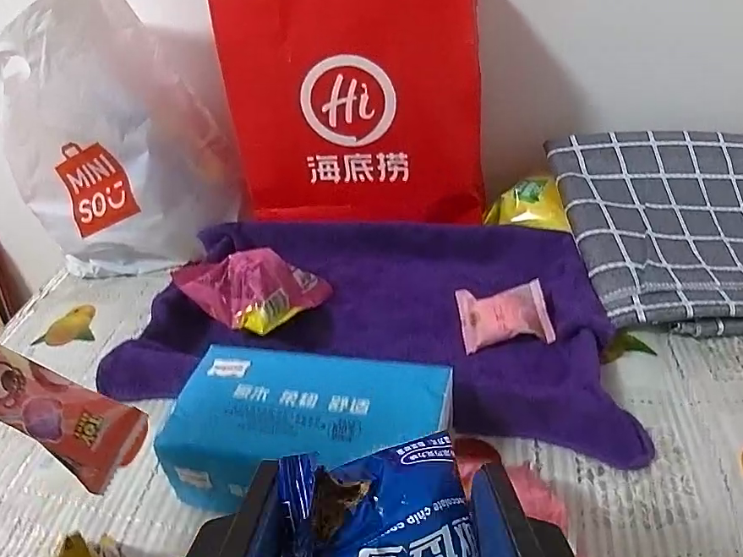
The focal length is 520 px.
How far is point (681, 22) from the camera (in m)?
0.401
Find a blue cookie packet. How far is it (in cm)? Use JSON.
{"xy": [382, 548], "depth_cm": 10.2}
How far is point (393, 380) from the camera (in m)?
0.284
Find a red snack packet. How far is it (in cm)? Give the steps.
Location: (251, 289)
Endpoints: (227, 324), (272, 249)
Apparent size = sqrt((272 - 227)**2 + (324 - 249)**2) = 87 px
Real size ~ 6.9 cm
Depth = focal length * real size / apparent size = 520 * 6.9 / 87 = 41.2 cm
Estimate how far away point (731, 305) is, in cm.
35.0
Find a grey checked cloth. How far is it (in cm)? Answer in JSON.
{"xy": [702, 232], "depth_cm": 41.6}
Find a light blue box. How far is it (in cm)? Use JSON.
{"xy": [246, 407], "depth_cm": 27.7}
